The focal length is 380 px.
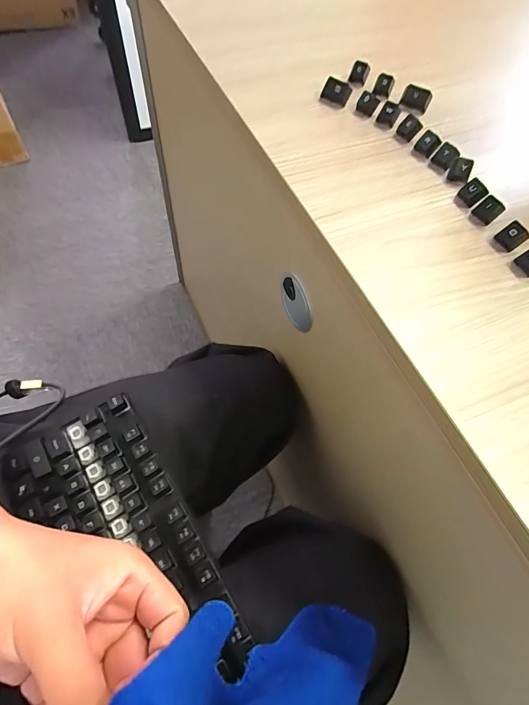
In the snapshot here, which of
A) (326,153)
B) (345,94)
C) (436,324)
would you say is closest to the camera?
(436,324)

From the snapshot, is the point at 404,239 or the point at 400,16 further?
the point at 400,16

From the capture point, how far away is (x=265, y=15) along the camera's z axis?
0.440m

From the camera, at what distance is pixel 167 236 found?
4.056 ft

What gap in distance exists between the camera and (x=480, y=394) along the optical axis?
22.9 cm

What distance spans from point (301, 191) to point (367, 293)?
0.111 meters

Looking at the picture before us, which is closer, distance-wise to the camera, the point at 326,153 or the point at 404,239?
the point at 404,239

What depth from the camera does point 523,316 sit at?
0.261 m

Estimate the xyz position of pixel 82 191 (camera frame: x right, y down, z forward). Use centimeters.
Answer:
(-65.1, -57.4, 134.8)

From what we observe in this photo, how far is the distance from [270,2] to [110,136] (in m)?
1.267

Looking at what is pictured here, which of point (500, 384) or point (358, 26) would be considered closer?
point (500, 384)

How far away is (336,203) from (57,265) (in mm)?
1146

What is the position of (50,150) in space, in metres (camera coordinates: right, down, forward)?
(-0.760, -0.718, 1.341)

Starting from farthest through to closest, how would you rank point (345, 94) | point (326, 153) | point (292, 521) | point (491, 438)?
1. point (292, 521)
2. point (345, 94)
3. point (326, 153)
4. point (491, 438)

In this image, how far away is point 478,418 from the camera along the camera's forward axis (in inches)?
8.69

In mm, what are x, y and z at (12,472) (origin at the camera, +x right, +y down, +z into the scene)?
(-235, 112, 352)

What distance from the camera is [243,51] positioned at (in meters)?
0.402

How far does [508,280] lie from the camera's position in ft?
0.905

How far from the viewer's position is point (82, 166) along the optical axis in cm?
134.7

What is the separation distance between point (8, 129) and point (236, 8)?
1.206 metres

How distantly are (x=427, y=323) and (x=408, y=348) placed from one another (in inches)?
0.99

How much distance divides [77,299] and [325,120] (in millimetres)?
998

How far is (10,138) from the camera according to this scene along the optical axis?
1.291m
